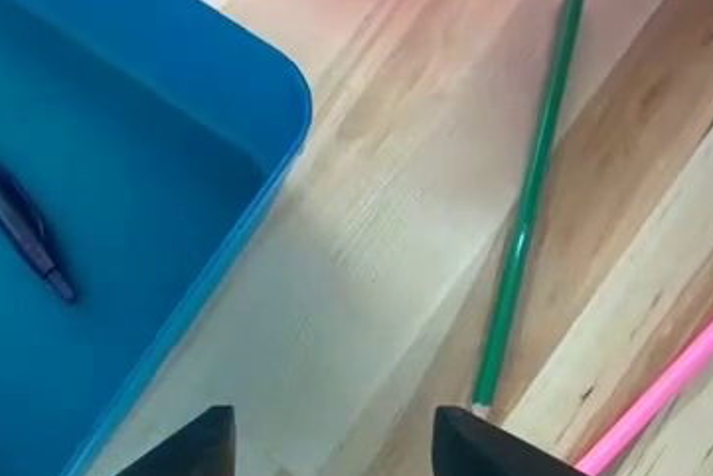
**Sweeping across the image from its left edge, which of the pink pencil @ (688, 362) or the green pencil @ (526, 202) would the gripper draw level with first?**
The green pencil

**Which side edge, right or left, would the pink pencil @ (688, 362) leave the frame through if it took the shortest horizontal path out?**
Right

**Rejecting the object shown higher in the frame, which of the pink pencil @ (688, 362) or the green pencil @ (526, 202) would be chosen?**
The pink pencil

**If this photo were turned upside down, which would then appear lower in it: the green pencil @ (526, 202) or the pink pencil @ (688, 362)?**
The green pencil

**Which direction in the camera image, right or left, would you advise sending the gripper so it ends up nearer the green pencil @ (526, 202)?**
Right

